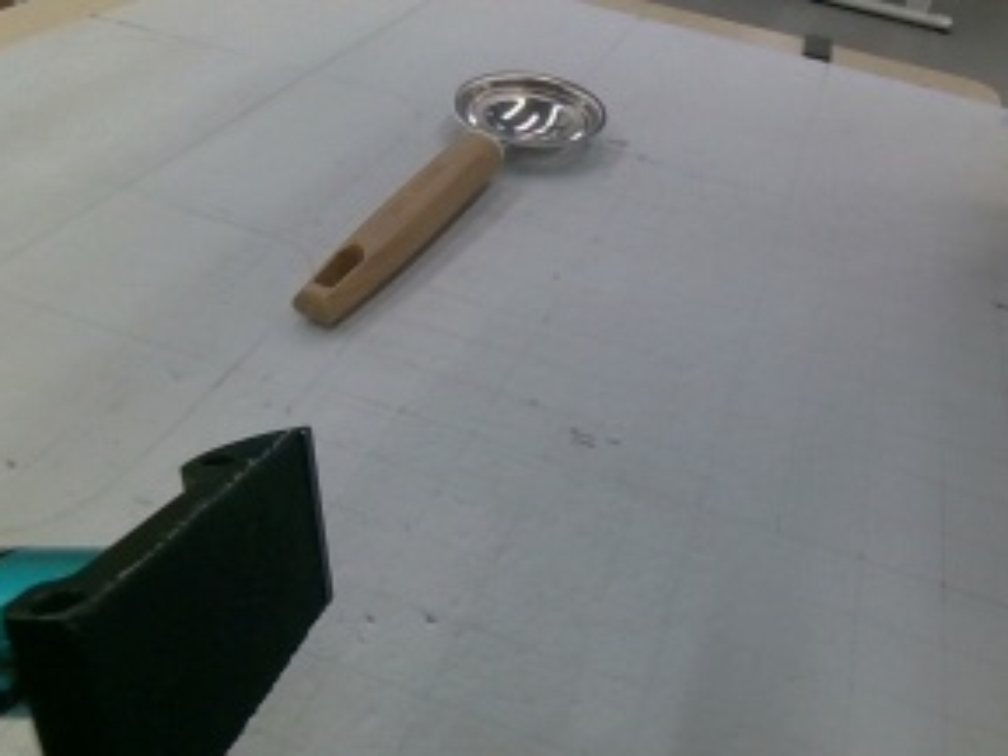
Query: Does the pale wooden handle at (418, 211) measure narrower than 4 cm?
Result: Yes.
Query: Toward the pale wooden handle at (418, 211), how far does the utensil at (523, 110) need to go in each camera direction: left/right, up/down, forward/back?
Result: Left 3.0 cm, down 7.1 cm and back 8.0 cm.
